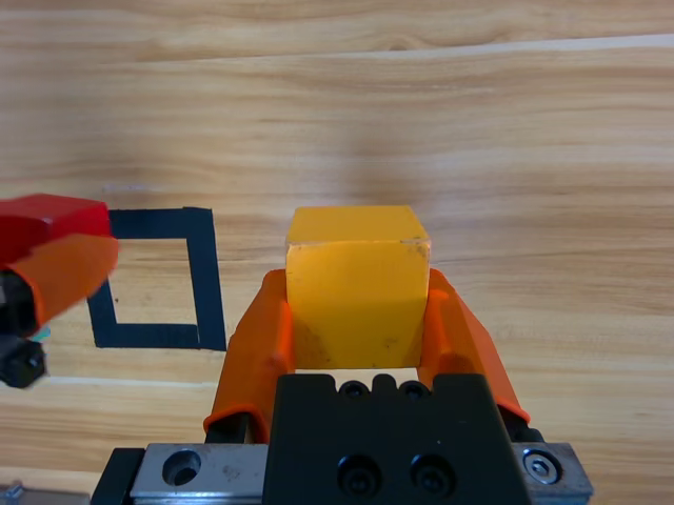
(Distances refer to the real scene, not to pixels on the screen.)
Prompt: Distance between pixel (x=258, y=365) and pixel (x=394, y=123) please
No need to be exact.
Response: 18 cm

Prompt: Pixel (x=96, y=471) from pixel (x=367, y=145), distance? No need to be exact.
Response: 34 cm

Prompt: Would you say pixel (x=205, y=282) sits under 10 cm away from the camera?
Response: No

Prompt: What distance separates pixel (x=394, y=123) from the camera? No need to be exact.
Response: 24 cm

